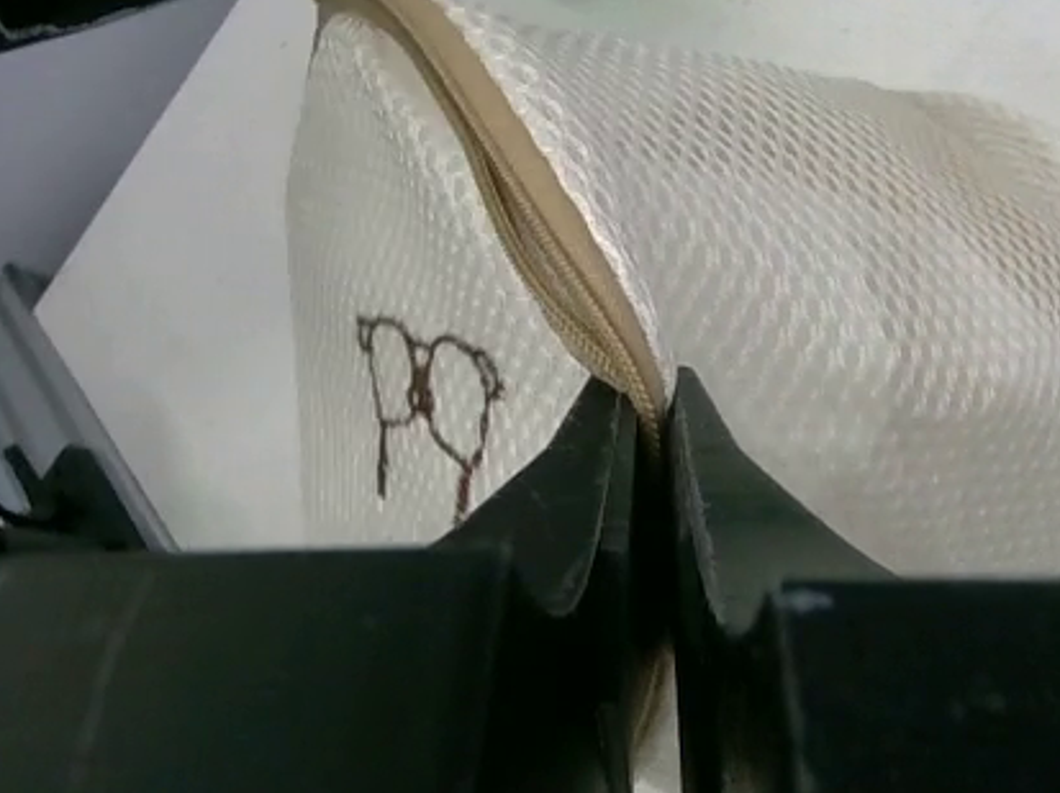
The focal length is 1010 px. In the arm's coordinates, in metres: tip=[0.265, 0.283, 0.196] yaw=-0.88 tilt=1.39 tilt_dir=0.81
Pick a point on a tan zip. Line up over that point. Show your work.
Tan zip: pixel (563, 265)
Where the gripper would land: (650, 371)
Error right in the image ≈ 0.000 m
Error up in the image ≈ 0.009 m
Image right, in the arm's axes = (cos(yaw), sin(yaw)) = (cos(-0.88), sin(-0.88)) = (0.637, -0.771)
Image up, in the arm's axes = (-sin(yaw), cos(yaw)) = (0.771, 0.637)
Move = error right × image right + error up × image up = 0.000 × (0.637, -0.771) + 0.009 × (0.771, 0.637) = (0.007, 0.006) m
Goal = tip + move = (0.265, 0.283) + (0.007, 0.006) = (0.272, 0.289) m
Length of the move = √(0.007² + 0.006²) = 0.009 m
Lined up before the move (within 0.02 m)? 0.009 < 0.02, so yes
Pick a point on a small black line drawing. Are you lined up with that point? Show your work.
Small black line drawing: pixel (373, 329)
Where the gripper would land: (650, 371)
Error right in the image ≈ -0.066 m
Error up in the image ≈ 0.024 m
Image right, in the arm's axes = (cos(yaw), sin(yaw)) = (cos(-0.88), sin(-0.88)) = (0.637, -0.771)
Image up, in the arm's axes = (-sin(yaw), cos(yaw)) = (0.771, 0.637)
Move = error right × image right + error up × image up = -0.066 × (0.637, -0.771) + 0.024 × (0.771, 0.637) = (-0.024, 0.066) m
Goal = tip + move = (0.265, 0.283) + (-0.024, 0.066) = (0.241, 0.349) m
Length of the move = √((-0.024)² + 0.066²) = 0.070 m
Lined up (within 0.02 m)? 0.070 ≥ 0.02, so no
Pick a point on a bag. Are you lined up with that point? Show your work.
Bag: pixel (994, 424)
Where the gripper would land: (650, 371)
Error right in the image ≈ 0.032 m
Error up in the image ≈ 0.007 m (measured in the arm's xy plane; from this camera angle, the point appears below the landing spot)
Image right, in the arm's axes = (cos(yaw), sin(yaw)) = (cos(-0.88), sin(-0.88)) = (0.637, -0.771)
Image up, in the arm's axes = (-sin(yaw), cos(yaw)) = (0.771, 0.637)
Move = error right × image right + error up × image up = 0.032 × (0.637, -0.771) + 0.007 × (0.771, 0.637) = (0.026, -0.020) m
Goal = tip + move = (0.265, 0.283) + (0.026, -0.020) = (0.291, 0.263) m
Length of the move = √(0.026² + (-0.020)²) = 0.033 m
Lined up (within 0.02 m)? 0.033 ≥ 0.02, so no
